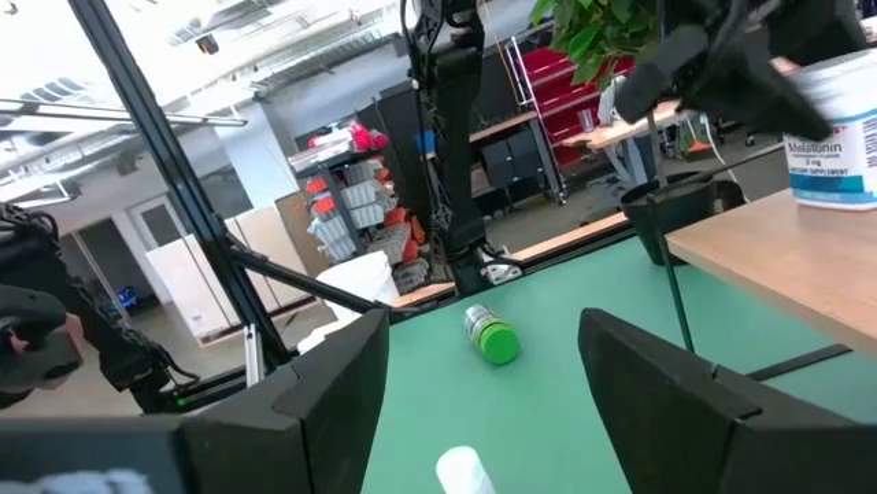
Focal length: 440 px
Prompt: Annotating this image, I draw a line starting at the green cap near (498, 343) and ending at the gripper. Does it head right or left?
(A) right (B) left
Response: B

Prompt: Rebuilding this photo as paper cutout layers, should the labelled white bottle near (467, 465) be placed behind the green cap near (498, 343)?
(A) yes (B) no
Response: B

